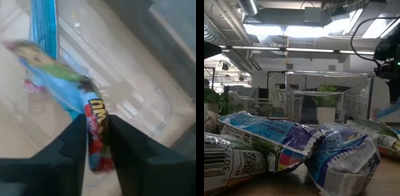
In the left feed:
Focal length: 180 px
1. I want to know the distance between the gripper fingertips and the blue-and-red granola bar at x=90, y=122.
0.014 metres
